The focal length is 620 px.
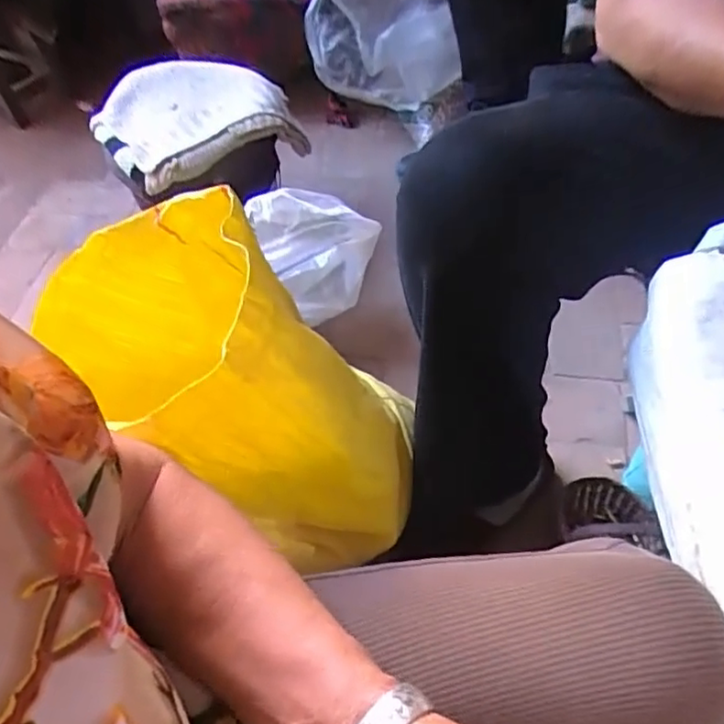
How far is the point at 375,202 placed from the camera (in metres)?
1.322

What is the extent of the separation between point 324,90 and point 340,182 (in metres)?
0.181

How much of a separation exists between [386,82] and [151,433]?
3.618 feet

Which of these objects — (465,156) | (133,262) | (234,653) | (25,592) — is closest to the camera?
(25,592)

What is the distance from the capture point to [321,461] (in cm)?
46.7

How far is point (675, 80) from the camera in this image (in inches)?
22.17

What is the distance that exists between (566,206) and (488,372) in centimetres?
21.2

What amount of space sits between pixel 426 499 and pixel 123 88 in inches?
30.05

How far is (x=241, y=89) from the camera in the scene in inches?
36.80

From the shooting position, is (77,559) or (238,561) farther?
(238,561)

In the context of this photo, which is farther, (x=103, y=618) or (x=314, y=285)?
(x=314, y=285)

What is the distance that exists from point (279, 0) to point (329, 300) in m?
0.546

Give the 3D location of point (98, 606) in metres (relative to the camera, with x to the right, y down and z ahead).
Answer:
(-0.083, 0.077, 0.196)

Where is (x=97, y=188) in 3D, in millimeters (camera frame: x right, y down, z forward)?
(-538, -353, 1266)

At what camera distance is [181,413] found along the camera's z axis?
14.19 inches

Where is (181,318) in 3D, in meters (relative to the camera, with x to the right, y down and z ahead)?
(-0.197, -0.048, 0.679)

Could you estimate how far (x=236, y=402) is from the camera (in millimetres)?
376

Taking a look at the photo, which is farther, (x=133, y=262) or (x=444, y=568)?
(x=133, y=262)

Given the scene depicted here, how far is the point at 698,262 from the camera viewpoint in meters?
0.500

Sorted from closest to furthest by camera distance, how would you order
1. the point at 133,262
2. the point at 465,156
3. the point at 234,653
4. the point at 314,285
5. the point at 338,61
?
the point at 234,653
the point at 133,262
the point at 465,156
the point at 314,285
the point at 338,61

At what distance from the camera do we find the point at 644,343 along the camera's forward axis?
503mm

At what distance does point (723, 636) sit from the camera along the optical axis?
331 mm

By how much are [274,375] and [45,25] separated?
138.4 centimetres
